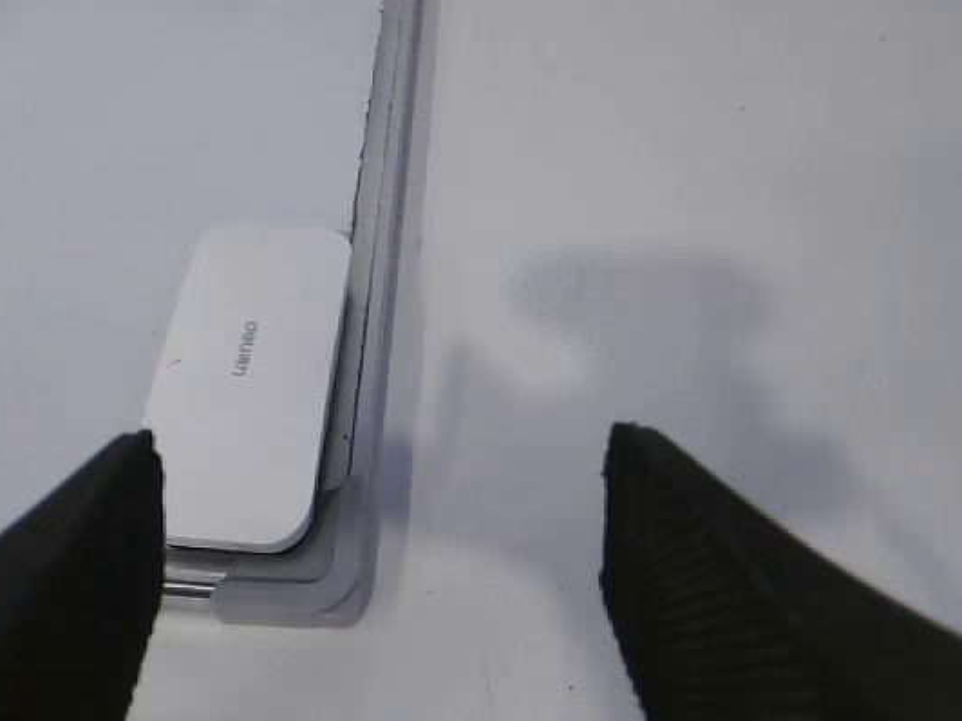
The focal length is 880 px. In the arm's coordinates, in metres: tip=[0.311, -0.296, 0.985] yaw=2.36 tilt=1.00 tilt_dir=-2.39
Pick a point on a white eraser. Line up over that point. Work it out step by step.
White eraser: pixel (241, 393)
Where the gripper would land: (333, 703)
Offset right in the picture ≈ -0.033 m
Offset up in the picture ≈ 0.091 m
Picture right, in the arm's axes = (cos(yaw), sin(yaw)) = (cos(2.36), sin(2.36)) = (-0.710, 0.704)
Picture up, in the arm's axes = (-sin(yaw), cos(yaw)) = (-0.704, -0.710)
Move = offset right × picture right + offset up × picture up = -0.033 × (-0.710, 0.704) + 0.091 × (-0.704, -0.710) = (-0.041, -0.088) m
Target = tip + move = (0.311, -0.296) + (-0.041, -0.088) = (0.270, -0.384) m
Length of the move = √((-0.041)² + (-0.088)²) = 0.097 m
Lined up already (within 0.02 m)? 0.097 ≥ 0.02, so no
